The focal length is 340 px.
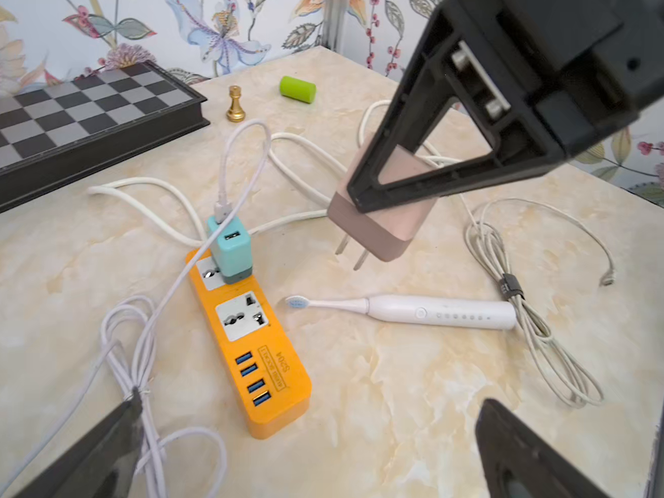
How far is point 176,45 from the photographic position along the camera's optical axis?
543 millimetres

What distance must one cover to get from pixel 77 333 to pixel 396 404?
26.8 cm

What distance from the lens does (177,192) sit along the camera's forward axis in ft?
1.266

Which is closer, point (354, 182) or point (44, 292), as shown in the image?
point (354, 182)

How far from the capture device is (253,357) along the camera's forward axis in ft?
0.842

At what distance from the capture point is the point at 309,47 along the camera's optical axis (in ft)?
2.551

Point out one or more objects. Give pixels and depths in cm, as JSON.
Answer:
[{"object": "orange power strip", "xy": [291, 388], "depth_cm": 24.7}, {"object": "pink charger adapter", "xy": [383, 226], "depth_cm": 15.3}, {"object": "white electric toothbrush", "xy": [436, 312], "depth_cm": 31.6}, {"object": "teal adapter", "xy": [231, 251], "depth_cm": 26.2}]

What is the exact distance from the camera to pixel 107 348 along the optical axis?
26.8 cm

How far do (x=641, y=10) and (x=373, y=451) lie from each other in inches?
10.35

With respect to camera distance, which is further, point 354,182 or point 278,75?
point 278,75

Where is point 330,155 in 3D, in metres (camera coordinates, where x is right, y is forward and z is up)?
(-0.004, 0.482, 0.126)

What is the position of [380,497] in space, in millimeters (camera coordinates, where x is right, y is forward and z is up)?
(32, 243, -156)

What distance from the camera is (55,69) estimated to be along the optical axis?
43.3cm

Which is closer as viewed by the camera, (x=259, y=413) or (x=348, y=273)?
(x=259, y=413)

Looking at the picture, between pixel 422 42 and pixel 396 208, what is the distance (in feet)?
0.200

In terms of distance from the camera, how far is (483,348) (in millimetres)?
325

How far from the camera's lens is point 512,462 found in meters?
0.086

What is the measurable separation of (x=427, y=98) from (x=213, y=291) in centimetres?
22.3
